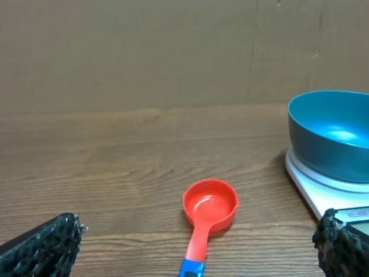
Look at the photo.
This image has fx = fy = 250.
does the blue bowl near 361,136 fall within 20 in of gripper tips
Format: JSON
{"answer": true}
